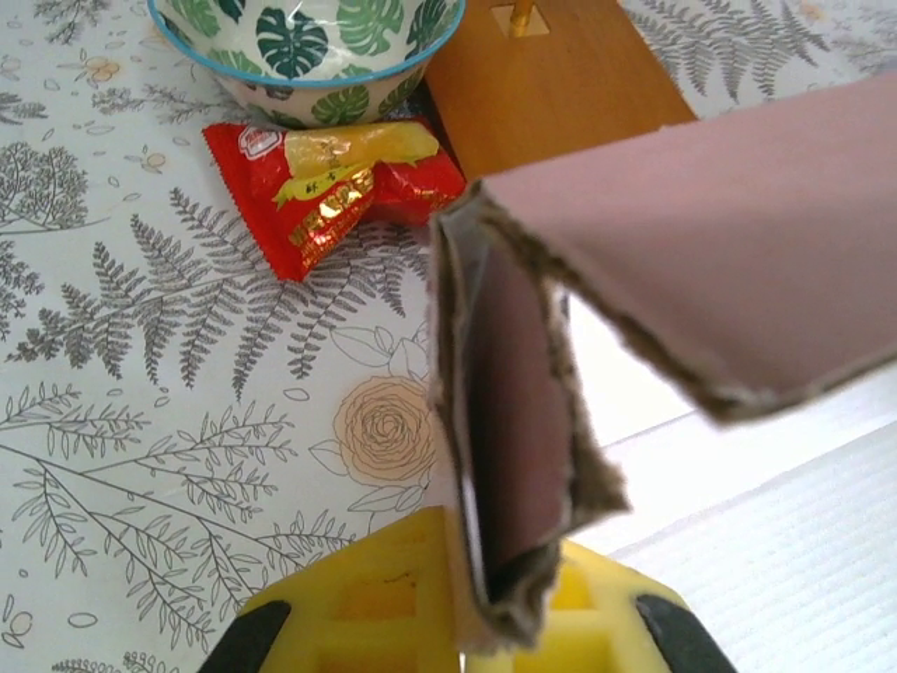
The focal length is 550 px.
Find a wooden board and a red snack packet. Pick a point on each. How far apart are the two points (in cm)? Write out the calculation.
Wooden board: at (527, 98), depth ~ 25.1 cm
Red snack packet: at (303, 185), depth ~ 20.0 cm
Gap in the image plane ~ 10.4 cm
Depth gap = 25.1 - 20.0 = 5.1 cm
Distance = sqrt(gap in the image plane**2 + depth gap**2) = sqrt(10.4**2 + 5.1**2) = 11.6 cm
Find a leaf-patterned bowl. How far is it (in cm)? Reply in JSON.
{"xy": [306, 63], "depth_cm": 25.8}
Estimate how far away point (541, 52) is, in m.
0.266
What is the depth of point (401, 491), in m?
0.185
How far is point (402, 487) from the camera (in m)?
0.185
